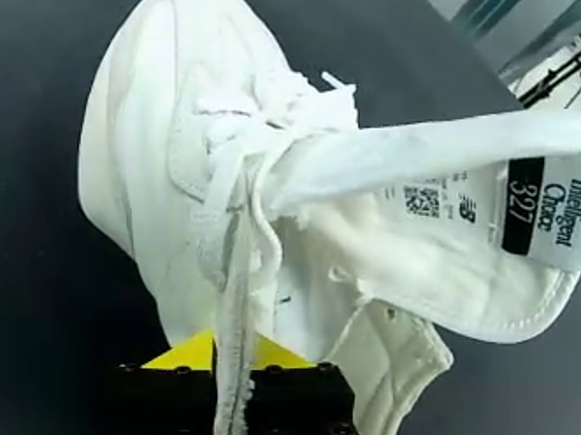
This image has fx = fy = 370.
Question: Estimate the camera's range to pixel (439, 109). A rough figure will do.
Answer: 34 centimetres

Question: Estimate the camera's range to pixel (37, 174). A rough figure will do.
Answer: 20 centimetres

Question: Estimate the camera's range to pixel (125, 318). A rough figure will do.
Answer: 20 centimetres

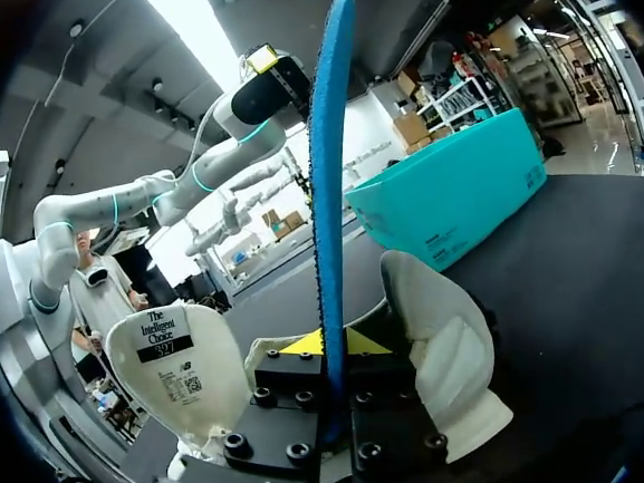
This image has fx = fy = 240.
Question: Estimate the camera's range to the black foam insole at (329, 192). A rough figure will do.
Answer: 7 centimetres

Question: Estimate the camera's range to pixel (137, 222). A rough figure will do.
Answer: 430 centimetres

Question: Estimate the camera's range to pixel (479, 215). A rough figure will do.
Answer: 26 centimetres

